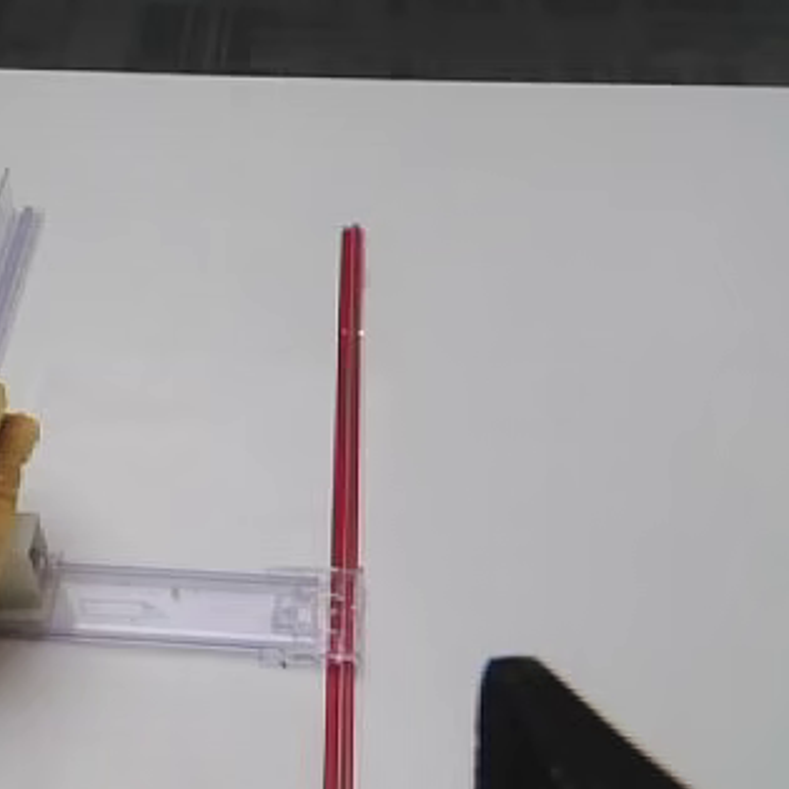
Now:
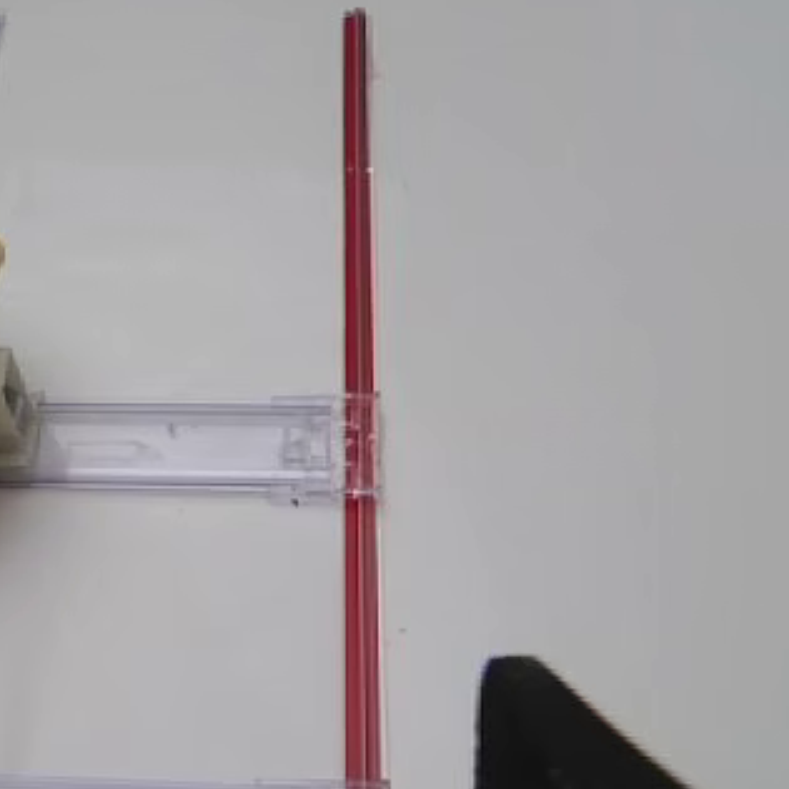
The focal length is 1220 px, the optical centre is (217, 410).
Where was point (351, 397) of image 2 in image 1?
[337, 570]
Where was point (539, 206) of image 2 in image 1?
[508, 408]
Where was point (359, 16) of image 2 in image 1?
[356, 231]
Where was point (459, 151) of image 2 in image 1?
[438, 355]
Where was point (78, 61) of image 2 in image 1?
[105, 258]
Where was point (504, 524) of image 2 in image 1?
[469, 693]
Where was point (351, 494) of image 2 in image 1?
[334, 659]
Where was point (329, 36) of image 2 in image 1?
[328, 245]
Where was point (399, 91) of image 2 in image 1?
[387, 299]
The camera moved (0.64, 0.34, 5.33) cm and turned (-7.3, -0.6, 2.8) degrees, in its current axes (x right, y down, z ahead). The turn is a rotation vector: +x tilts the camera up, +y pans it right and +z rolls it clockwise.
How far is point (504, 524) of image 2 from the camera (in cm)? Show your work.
Match in image 1: (469, 693)
Lens distortion: small
Without the rotation = (469, 693) rotated by (7.3, 0.6, -2.8) degrees = (487, 521)
Shift in x = 487 − 504 = -17 px
Pixels from centre = 487 − 217 = 270 px
Depth = (focal length × move right − pixels from centre × move ahead) ÷ shift = (1220 × 0.64 − 270 × 5.33) ÷ (-17) = (780.8 − 1439.1) ÷ (-17) = -658.3 ÷ (-17) = 38.7 cm
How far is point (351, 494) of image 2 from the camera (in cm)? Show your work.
Match in image 1: (334, 659)
Lens distortion: small
Without the rotation = (334, 659) rotated by (7.3, 0.6, -2.8) degrees = (353, 494)
Shift in x = 353 − 351 = 2 px, too small to triangulate
Depth by eye ≈ 39.2 cm
